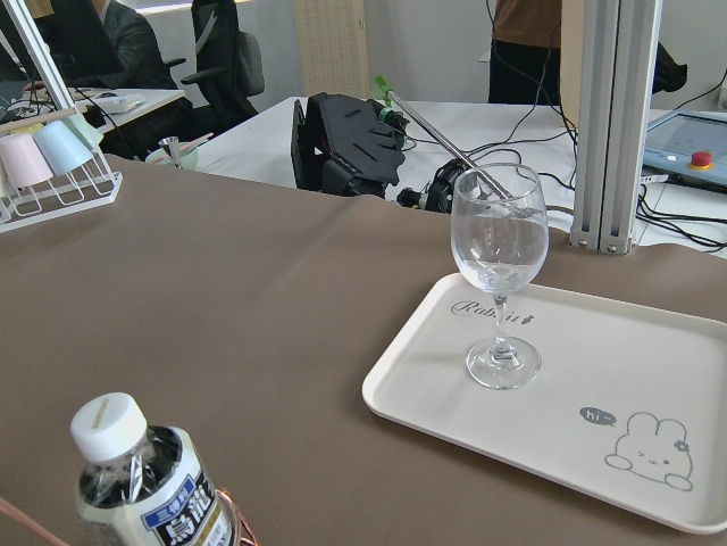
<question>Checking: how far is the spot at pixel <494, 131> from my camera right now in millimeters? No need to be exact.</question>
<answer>1241 mm</answer>
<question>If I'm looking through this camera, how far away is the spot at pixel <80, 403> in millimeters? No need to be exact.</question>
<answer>577 mm</answer>
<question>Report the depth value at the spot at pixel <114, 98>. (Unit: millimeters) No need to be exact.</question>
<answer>2079 mm</answer>
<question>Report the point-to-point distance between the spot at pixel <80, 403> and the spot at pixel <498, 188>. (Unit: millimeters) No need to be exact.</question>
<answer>495 mm</answer>
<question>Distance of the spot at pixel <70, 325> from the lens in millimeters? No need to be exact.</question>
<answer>704 mm</answer>
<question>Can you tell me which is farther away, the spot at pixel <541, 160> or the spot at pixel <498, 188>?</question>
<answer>The spot at pixel <541, 160></answer>
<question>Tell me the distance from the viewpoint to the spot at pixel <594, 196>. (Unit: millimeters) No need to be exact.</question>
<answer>589 mm</answer>
